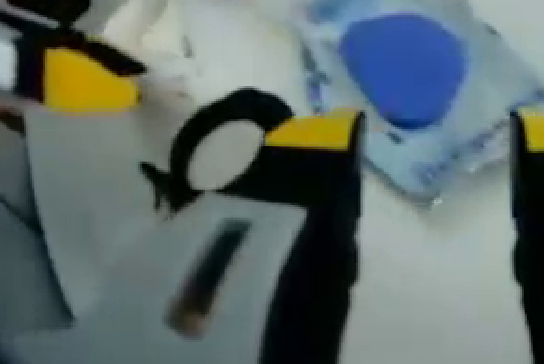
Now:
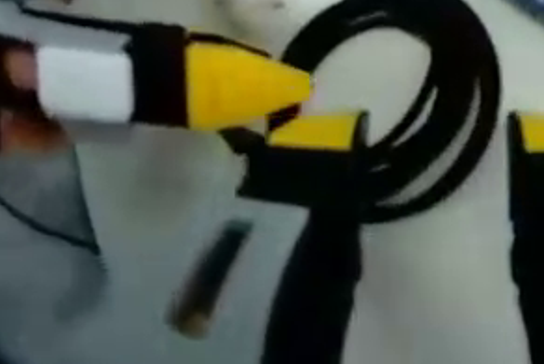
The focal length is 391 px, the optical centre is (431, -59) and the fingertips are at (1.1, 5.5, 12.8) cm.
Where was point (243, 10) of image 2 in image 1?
[159, 95]
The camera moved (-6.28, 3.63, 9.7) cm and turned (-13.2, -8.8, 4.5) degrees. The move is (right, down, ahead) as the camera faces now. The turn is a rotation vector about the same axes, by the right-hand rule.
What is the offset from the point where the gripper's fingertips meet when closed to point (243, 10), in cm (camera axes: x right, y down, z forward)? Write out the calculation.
Match in image 1: (159, 95)
Lens distortion: too large to triangulate
Estimated depth: about 17.8 cm
Right of the camera: about -9.5 cm
Down from the camera: about 3.4 cm
From the fingertips = (right, down, depth) - fingertips = (-9.5, 3.4, 17.8) - (1.1, 5.5, 12.8) = (-10.6, -2.1, 5.0) cm
Between the fingers? no
